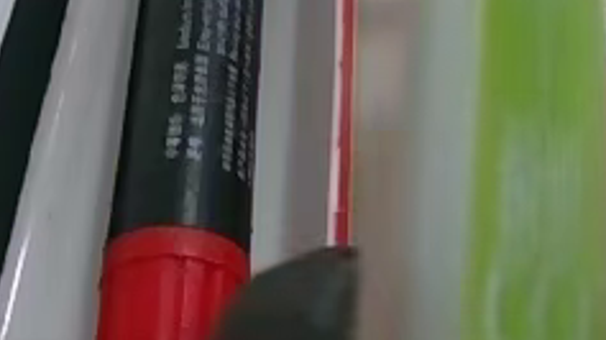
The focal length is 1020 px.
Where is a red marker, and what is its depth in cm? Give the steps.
Position in the image: (185, 111)
Edges: (124, 128), (253, 145)
Size in pixels = sqrt((253 - 124)^2 + (145 - 128)^2) = 130 px
True size: about 1.7 cm
Depth = focal length * true size / size in pixels = 1020 * 1.7 / 130 = 13.3 cm
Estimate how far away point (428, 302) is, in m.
0.116
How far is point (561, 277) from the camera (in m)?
0.114
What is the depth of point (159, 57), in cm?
14.1
